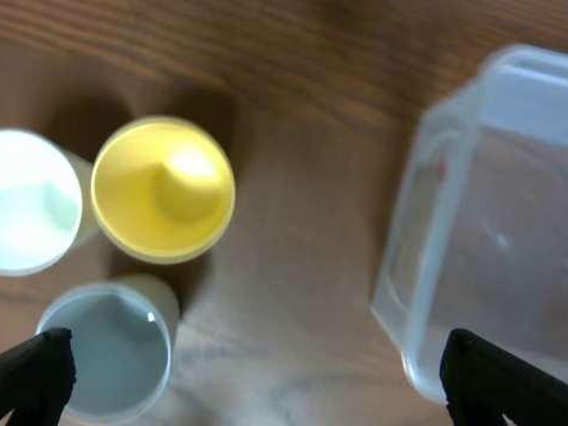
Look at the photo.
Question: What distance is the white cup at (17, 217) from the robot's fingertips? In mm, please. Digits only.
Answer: 220

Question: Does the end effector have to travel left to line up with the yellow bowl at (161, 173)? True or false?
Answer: True

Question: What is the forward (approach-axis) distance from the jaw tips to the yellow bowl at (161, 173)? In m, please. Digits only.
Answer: 0.199

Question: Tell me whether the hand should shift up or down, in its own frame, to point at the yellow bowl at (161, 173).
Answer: down

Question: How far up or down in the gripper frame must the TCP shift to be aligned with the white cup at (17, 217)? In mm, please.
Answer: 40 down

